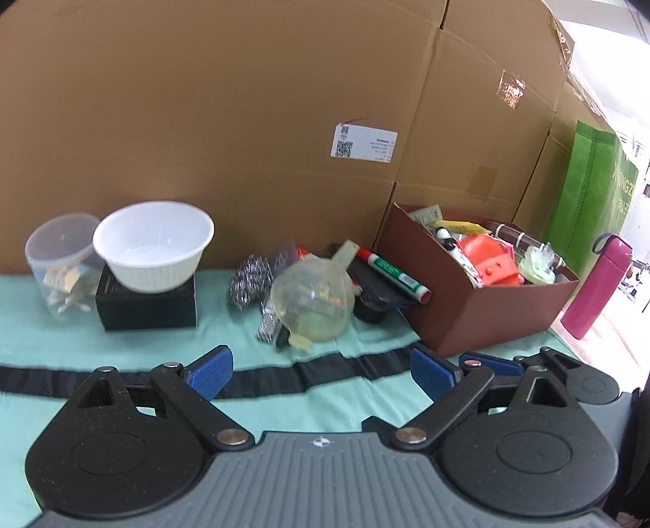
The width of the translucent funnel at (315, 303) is 3 inches.
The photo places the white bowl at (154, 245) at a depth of 11 inches.
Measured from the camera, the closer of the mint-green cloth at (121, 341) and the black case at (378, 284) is the mint-green cloth.
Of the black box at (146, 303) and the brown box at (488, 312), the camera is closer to the black box.
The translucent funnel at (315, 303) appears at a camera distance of 11 inches.
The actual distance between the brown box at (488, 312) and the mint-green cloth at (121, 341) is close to 15 inches.
